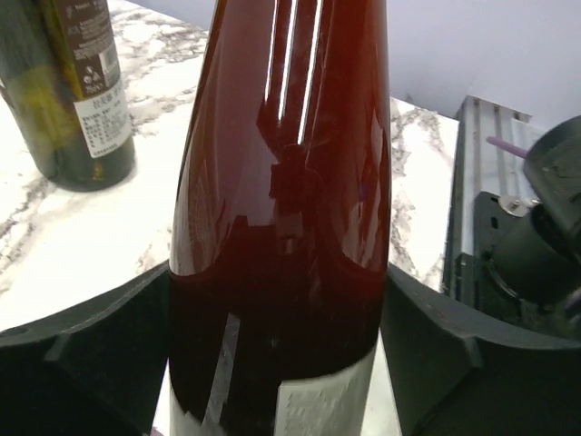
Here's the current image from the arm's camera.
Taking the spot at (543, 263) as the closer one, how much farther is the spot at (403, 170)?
12.8 centimeters
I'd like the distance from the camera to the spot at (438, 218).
33.7 centimeters
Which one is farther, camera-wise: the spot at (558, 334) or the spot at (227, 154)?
The spot at (558, 334)
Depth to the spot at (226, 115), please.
9.1 centimeters
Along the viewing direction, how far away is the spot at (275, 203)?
8.9 centimeters
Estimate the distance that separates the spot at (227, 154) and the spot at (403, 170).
31.8 centimeters
